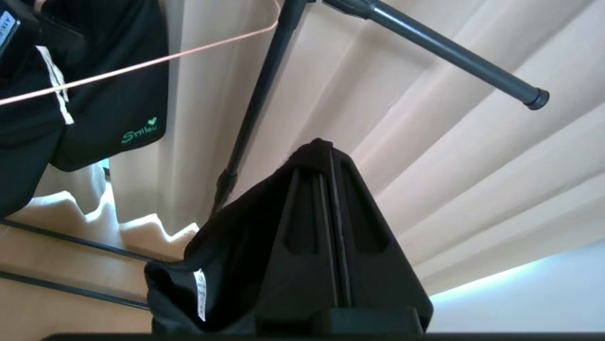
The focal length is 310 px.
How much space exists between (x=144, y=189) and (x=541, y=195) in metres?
1.196

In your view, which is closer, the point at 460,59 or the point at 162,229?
the point at 460,59

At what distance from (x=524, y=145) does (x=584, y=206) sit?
28.6 centimetres

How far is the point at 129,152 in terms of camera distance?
2.957 ft

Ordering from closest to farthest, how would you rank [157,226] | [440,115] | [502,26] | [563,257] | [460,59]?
[460,59]
[502,26]
[440,115]
[563,257]
[157,226]

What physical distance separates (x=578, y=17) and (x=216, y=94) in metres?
0.639

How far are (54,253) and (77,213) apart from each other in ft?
0.508

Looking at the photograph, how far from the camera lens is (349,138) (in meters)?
0.720

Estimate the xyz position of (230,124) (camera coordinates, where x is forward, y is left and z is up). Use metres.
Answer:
(0.761, 0.172, 0.113)

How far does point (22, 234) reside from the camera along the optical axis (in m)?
1.005

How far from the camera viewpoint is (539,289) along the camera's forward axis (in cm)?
86.7

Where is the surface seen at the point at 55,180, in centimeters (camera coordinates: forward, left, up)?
(109.6, 88.5, -3.8)

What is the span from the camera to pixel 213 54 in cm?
59.9

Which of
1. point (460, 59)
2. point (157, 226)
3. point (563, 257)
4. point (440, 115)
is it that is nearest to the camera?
point (460, 59)

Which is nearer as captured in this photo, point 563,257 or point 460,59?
point 460,59

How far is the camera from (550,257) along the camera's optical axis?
2.886 feet

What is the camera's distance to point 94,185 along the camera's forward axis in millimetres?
1052

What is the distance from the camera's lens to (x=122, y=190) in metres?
1.060

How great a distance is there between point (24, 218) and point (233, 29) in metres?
1.038

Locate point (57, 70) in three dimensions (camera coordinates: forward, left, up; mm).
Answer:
(515, 413, 169)

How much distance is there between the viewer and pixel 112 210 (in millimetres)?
1167

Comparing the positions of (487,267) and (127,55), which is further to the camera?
(487,267)

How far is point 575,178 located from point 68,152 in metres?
1.128
